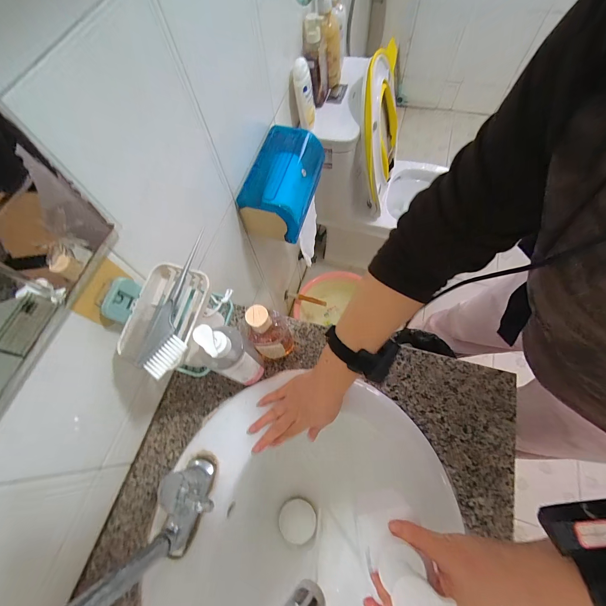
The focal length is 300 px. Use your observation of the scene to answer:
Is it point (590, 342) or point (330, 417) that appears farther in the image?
point (330, 417)

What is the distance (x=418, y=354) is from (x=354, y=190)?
712 mm

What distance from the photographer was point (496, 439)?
0.462 m

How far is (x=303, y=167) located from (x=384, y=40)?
4.325 feet

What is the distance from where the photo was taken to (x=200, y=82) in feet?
2.327

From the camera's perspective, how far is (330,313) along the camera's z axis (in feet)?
4.526

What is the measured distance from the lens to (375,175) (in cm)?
104.8

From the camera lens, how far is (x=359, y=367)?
408 mm

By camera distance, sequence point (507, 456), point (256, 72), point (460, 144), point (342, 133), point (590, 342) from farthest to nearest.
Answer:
point (460, 144) > point (342, 133) > point (256, 72) > point (507, 456) > point (590, 342)

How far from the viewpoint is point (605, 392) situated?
0.255m

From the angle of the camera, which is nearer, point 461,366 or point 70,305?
point 70,305

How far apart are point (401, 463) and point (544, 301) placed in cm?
35.7

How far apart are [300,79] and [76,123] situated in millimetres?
501

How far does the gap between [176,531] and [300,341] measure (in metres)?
0.328

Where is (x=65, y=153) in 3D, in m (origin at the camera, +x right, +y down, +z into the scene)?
(-0.361, -0.227, 0.451)

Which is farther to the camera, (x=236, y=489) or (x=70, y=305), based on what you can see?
(x=236, y=489)

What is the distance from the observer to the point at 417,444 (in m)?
0.483

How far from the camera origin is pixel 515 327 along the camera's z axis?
1.385ft

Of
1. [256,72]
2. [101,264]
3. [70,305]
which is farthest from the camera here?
[256,72]

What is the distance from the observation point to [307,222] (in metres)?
0.851

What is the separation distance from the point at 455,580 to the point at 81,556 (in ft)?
1.608

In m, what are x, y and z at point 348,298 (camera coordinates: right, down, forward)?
(0.207, -0.023, 1.352)

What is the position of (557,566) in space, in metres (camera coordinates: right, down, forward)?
(0.233, 0.241, 0.271)
